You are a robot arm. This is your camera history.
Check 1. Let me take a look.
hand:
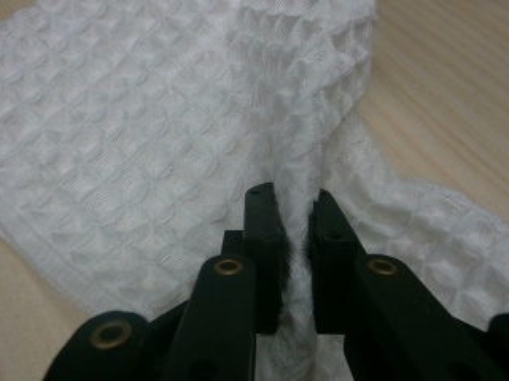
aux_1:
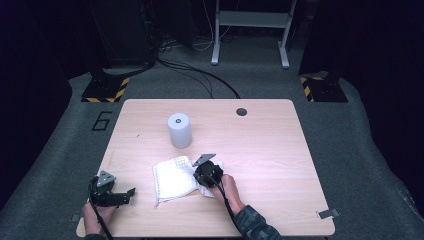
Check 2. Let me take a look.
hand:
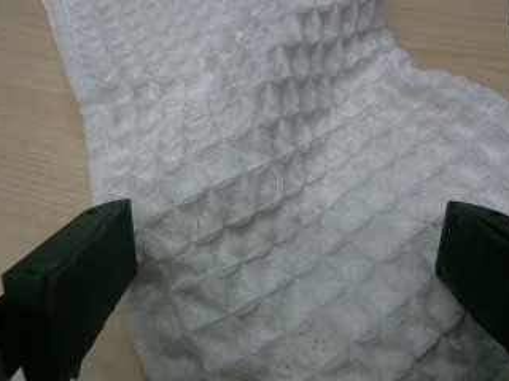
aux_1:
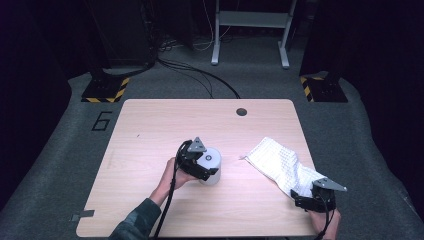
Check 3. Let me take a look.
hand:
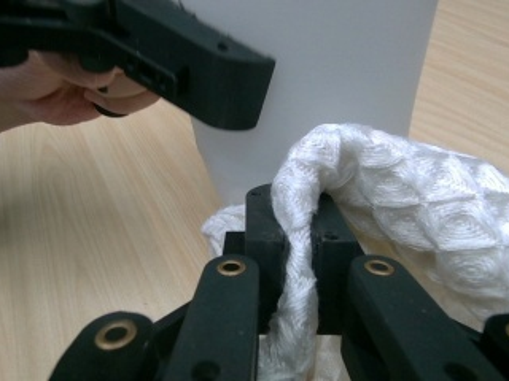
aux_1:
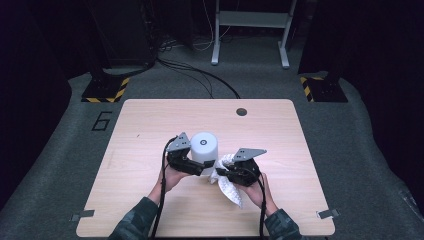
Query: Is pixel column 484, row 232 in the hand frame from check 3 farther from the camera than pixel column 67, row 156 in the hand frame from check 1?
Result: no
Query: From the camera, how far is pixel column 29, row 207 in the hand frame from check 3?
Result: 28.1 cm
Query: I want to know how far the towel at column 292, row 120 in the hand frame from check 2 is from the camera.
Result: 11.6 cm
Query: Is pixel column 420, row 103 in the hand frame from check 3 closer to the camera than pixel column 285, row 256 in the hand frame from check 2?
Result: no
